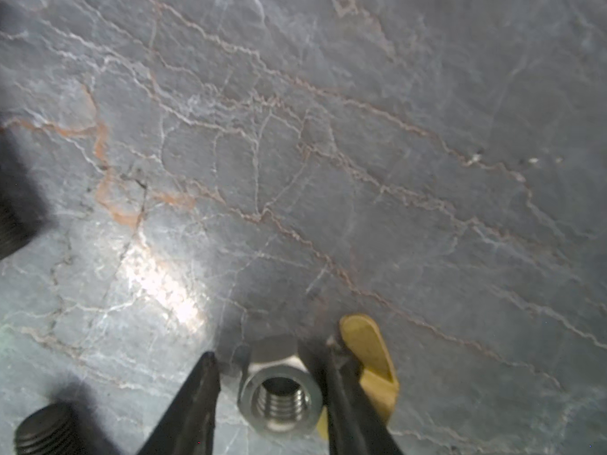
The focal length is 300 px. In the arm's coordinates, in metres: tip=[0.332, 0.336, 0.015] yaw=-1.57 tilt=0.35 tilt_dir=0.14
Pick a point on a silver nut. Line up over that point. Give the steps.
Silver nut: at (279, 397)
Going straight down, the gripper lands at: (279, 375)
Error right in the image ≈ 0.001 m
Error up in the image ≈ -0.007 m
Image right, in the arm's axes = (cos(yaw), sin(yaw)) = (cos(-1.57), sin(-1.57)) = (0.001, -1.000)
Image up, in the arm's axes = (-sin(yaw), cos(yaw)) = (1.000, 0.001)
Move = error right × image right + error up × image up = 0.001 × (0.001, -1.000) + (-0.007) × (1.000, 0.001) = (-0.007, -0.001) m
Target = tip + move = (0.332, 0.336) + (-0.007, -0.001) = (0.325, 0.335) m
Length of the move = √((-0.007)² + (-0.001)²) = 0.007 m
Lined up already (within 0.02 m)? 0.007 < 0.02, so yes
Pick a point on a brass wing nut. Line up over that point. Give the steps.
Brass wing nut: at (370, 357)
Going straight down, the gripper lands at: (279, 375)
Error right in the image ≈ 0.028 m
Error up in the image ≈ 0.007 m
Image right, in the arm's axes = (cos(yaw), sin(yaw)) = (cos(-1.57), sin(-1.57)) = (0.001, -1.000)
Image up, in the arm's axes = (-sin(yaw), cos(yaw)) = (1.000, 0.001)
Move = error right × image right + error up × image up = 0.028 × (0.001, -1.000) + 0.007 × (1.000, 0.001) = (0.007, -0.028) m
Target = tip + move = (0.332, 0.336) + (0.007, -0.028) = (0.339, 0.308) m
Length of the move = √(0.007² + (-0.028)²) = 0.029 m
Lined up already (within 0.02 m)? 0.029 ≥ 0.02, so no
